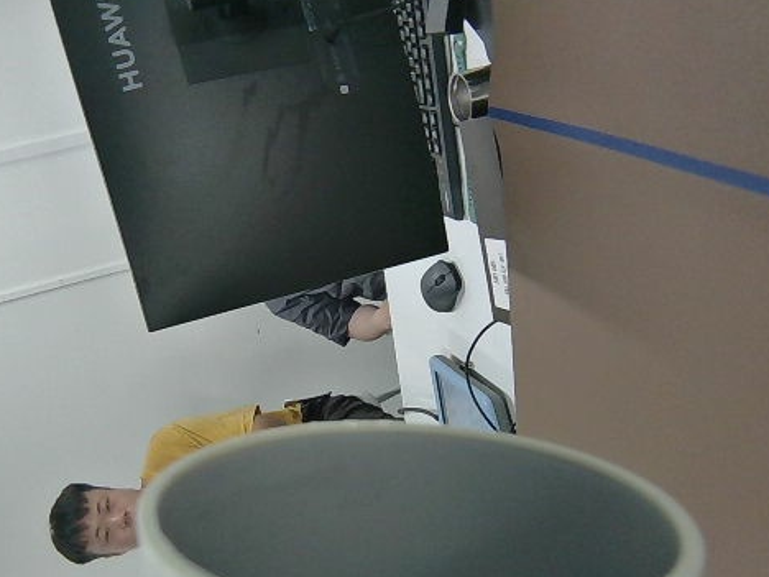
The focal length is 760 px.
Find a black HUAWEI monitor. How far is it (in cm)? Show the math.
Pixel: (252, 120)
Edge pixels: (97, 155), (406, 70)
Apparent size = sqrt((406 - 97)**2 + (155 - 70)**2) = 320 px
Physical size ~ 31.2 cm
Depth = focal length * physical size / apparent size = 760 * 31.2 / 320 = 74.1 cm
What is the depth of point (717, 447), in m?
0.517
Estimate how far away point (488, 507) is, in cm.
14.4
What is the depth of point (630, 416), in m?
0.611
